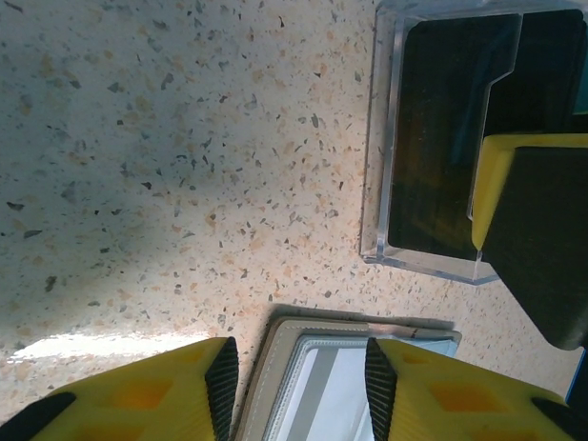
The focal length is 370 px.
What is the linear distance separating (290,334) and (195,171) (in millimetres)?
74

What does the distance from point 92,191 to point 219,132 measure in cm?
4.0

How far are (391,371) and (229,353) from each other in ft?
0.12

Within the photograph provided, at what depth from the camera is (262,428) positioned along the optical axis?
150 millimetres

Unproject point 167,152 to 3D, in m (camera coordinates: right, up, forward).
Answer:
(-0.037, 0.020, 0.107)

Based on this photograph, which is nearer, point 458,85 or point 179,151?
point 179,151

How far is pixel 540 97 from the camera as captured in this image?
12.5cm

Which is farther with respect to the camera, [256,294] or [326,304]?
[326,304]

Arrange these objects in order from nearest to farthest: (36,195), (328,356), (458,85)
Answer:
(36,195) < (458,85) < (328,356)

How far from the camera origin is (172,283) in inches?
4.63

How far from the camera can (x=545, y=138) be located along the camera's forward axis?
107 millimetres

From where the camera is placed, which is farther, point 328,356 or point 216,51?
point 328,356

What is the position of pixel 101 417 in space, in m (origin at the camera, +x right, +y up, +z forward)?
(-0.030, -0.030, 0.057)

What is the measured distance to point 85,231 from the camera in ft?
0.33

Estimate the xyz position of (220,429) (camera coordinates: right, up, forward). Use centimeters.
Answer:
(-1.6, -4.4, 7.8)

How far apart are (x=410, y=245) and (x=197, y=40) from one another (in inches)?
4.47

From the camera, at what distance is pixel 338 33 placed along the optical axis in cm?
13.2

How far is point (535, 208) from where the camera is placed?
0.322 ft

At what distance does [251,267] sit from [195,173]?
0.133 feet

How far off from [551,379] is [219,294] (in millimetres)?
494

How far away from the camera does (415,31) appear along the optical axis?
0.14 metres

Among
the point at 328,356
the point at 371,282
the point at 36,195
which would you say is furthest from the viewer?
the point at 371,282

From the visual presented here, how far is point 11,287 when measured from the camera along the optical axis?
92mm
